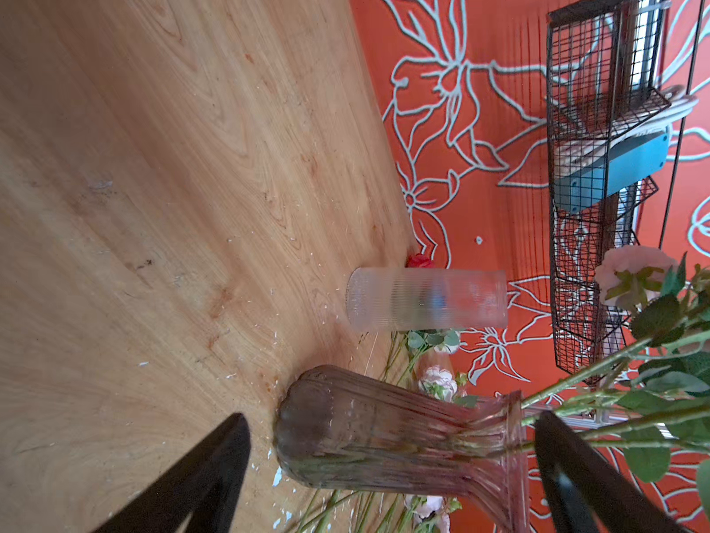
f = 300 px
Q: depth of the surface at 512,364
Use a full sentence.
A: The surface at 512,364 is at a depth of 814 mm.
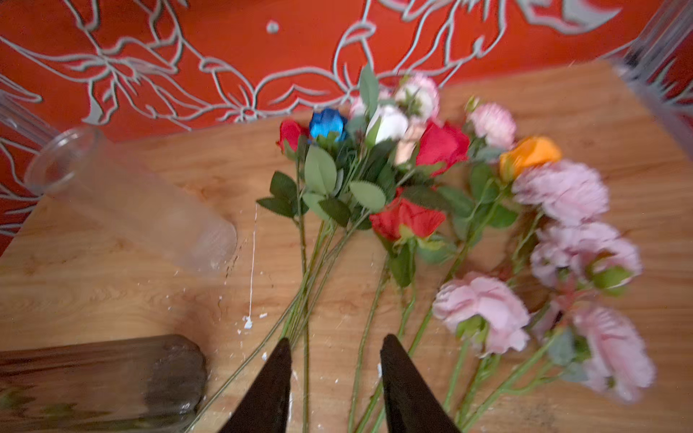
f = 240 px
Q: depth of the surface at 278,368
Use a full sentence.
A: The surface at 278,368 is at a depth of 75 mm.
